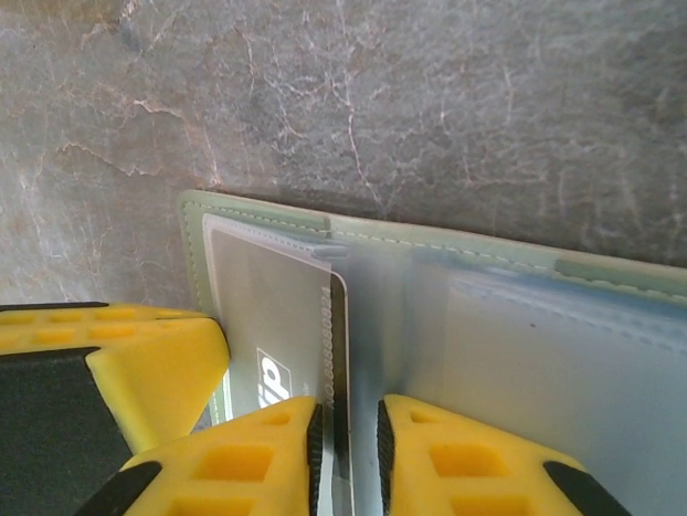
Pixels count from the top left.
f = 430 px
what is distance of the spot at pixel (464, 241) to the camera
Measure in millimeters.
around 75 millimeters
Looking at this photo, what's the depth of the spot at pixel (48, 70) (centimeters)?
around 15.9 centimeters
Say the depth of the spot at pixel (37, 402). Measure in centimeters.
around 8.7 centimeters
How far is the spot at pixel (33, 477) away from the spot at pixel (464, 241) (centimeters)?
around 9.8 centimeters
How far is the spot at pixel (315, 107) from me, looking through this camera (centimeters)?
around 8.9 centimeters
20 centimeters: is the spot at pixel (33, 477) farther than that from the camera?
no
